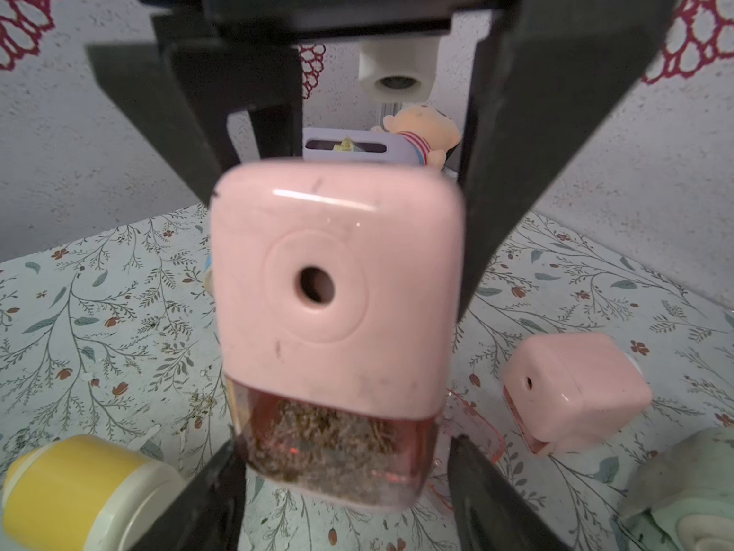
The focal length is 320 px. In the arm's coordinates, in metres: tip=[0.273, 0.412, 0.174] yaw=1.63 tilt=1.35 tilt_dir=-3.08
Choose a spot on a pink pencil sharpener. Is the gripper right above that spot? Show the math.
Pink pencil sharpener: pixel (575, 385)
Spot straight below the gripper: (350, 460)
Offset right in the image ≈ 0.140 m
Offset up in the image ≈ 0.074 m
Image right, in the arm's axes = (cos(yaw), sin(yaw)) = (cos(1.63), sin(1.63)) = (-0.059, 0.998)
Image up, in the arm's axes = (-sin(yaw), cos(yaw)) = (-0.998, -0.059)
Move = offset right × image right + offset up × image up = 0.140 × (-0.059, 0.998) + 0.074 × (-0.998, -0.059) = (-0.082, 0.135) m
Target = tip + move = (0.273, 0.412) + (-0.082, 0.135) = (0.191, 0.547) m
Distance to move = √((-0.082)² + 0.135²) = 0.158 m
Lined up (within 0.02 m)? 0.158 ≥ 0.02, so no
